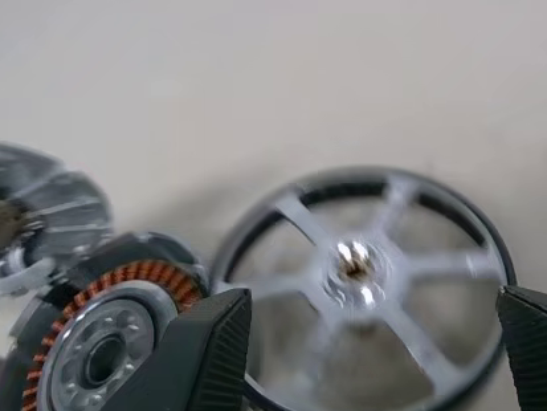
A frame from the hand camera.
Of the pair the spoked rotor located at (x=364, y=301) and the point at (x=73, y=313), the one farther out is the point at (x=73, y=313).
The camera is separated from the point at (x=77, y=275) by 173 millimetres.
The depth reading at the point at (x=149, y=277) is 161 millimetres.
